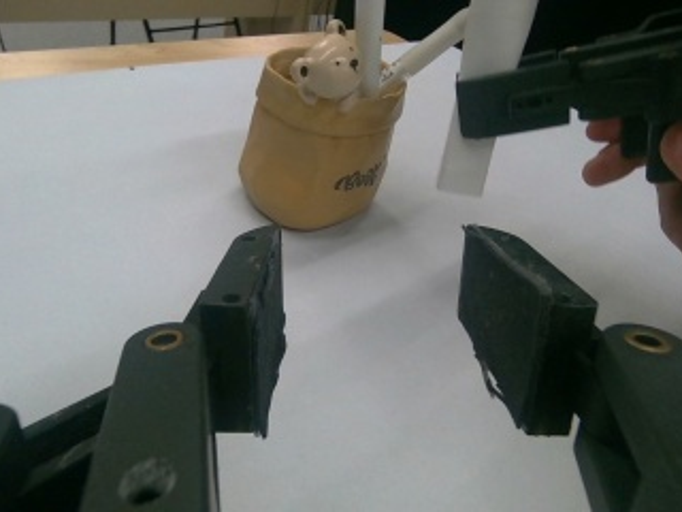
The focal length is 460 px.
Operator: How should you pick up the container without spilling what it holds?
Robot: Grip its sides gently and keep it upright
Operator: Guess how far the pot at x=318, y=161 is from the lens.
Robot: The range from the camera to the pot at x=318, y=161 is 0.229 metres.
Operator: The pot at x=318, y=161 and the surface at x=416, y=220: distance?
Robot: The distance from the pot at x=318, y=161 to the surface at x=416, y=220 is 0.090 metres.
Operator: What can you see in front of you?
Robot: A tan pot with an animal figure, white sticks, a white strip, a dark gripper-like tool, a hand and a table
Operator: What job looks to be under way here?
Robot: Possibly moving white items into or out of a container
